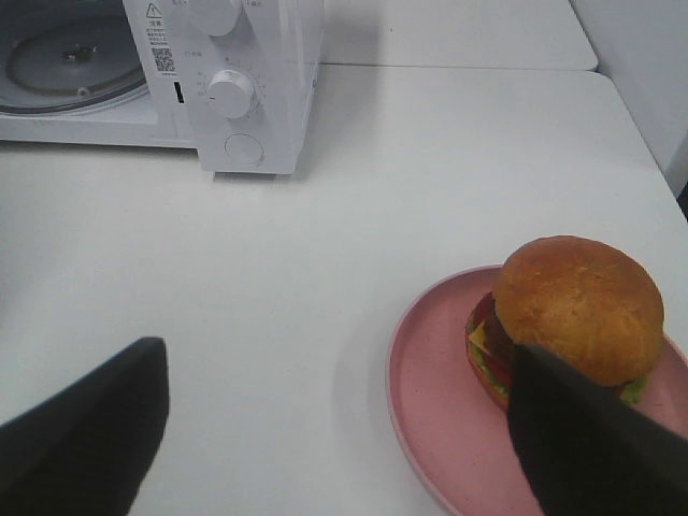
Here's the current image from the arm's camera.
What distance separates the burger from the camera, in centimetres? A rough figure will do. Don't use digits. twenty-six centimetres
Is the pink plate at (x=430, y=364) less than 50 centimetres away from the gripper tips or not? Return a boolean. true
teleop check: sideways distance from claw to the burger, in centimetres? A rough figure will do. Don't use digits. right: twelve centimetres
